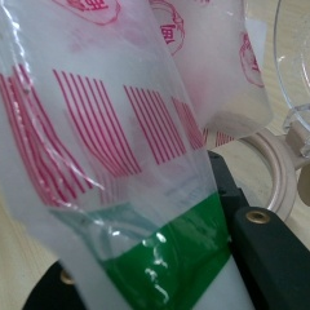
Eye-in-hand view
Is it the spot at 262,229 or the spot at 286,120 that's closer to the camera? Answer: Looking at the spot at 262,229 and the spot at 286,120, what sits nearer the lens is the spot at 262,229.
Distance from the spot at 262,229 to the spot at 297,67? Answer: A straight line from the spot at 297,67 to the spot at 262,229 would be 9cm long.
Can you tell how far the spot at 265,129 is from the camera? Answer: Measured from the camera, the spot at 265,129 is 13cm away.
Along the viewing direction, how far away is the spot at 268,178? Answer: In camera coordinates, the spot at 268,178 has a depth of 13cm.
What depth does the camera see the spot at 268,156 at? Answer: The camera sees the spot at 268,156 at a depth of 13cm.
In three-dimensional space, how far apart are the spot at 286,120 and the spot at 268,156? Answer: A straight line from the spot at 286,120 to the spot at 268,156 would be 2cm long.
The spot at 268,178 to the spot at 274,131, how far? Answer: The spot at 274,131 lies at a distance from the spot at 268,178 of about 14cm.
